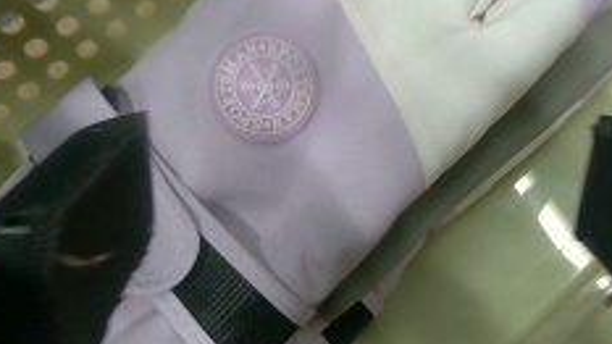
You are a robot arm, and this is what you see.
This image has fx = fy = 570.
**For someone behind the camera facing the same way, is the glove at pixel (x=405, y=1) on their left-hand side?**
no

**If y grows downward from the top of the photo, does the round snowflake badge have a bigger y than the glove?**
yes

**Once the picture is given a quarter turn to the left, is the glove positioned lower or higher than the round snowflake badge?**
higher

